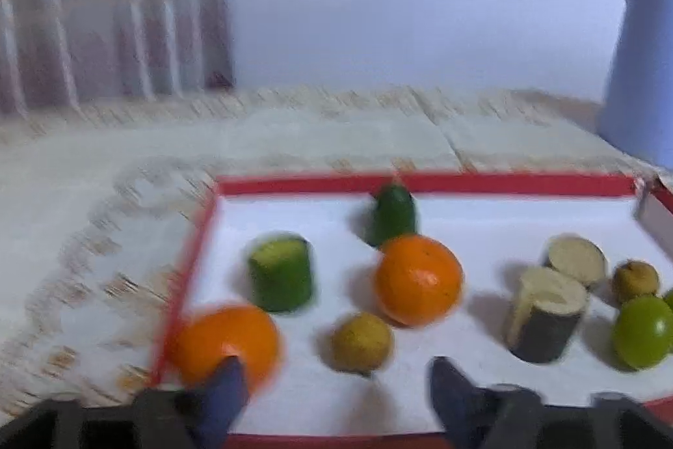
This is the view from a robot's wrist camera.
the small yellow-brown round fruit near <363, 341> width (real) - 25 millimetres
the green tomato near <645, 327> camera range - 190 millimetres
